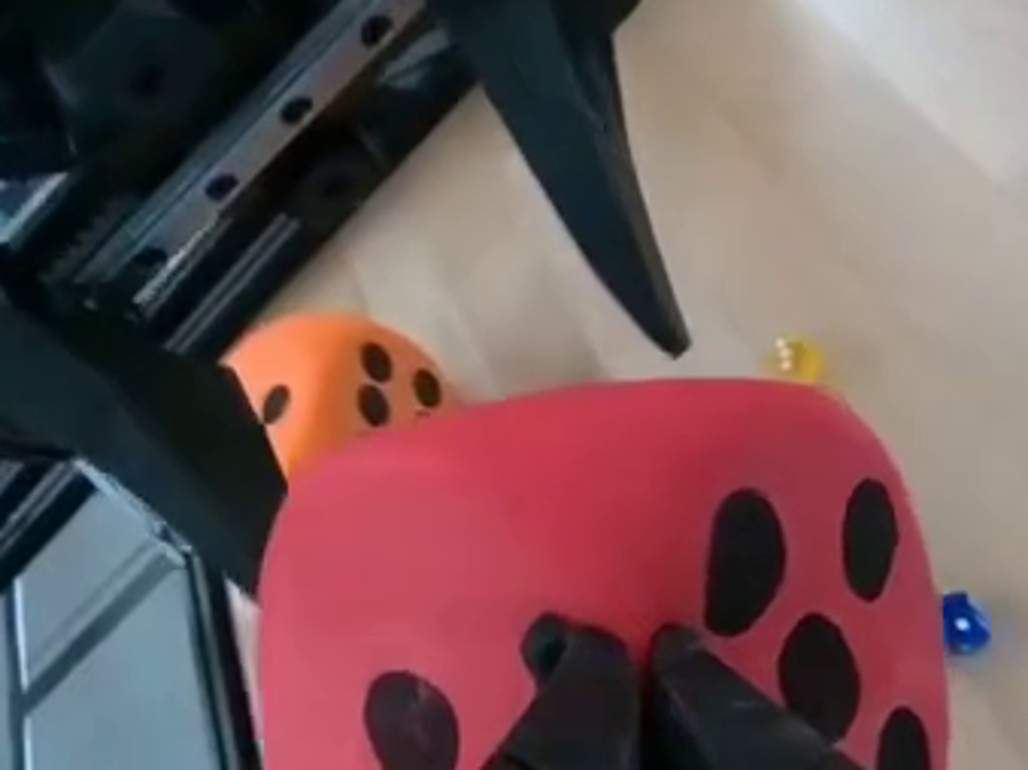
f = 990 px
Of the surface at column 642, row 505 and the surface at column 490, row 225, the surface at column 490, row 225 is lower.
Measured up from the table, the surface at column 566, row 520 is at 20.1cm.
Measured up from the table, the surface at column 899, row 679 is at 13.7cm.
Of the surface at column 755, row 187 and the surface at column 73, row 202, the surface at column 755, row 187 is lower.
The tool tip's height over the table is 19.2cm.
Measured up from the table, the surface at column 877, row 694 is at 14.3cm.
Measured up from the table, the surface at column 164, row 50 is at 22.4cm.
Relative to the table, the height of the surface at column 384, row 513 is 20.3cm.
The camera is 28.6cm above the table.
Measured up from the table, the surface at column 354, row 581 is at 20.0cm.
